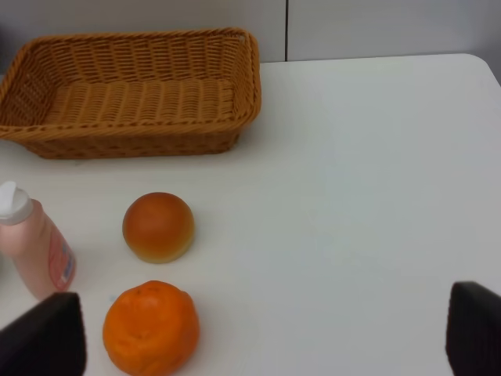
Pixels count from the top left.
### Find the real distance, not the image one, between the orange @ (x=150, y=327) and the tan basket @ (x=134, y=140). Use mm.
It comes to 230 mm.

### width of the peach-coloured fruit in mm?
That'd be about 65 mm.

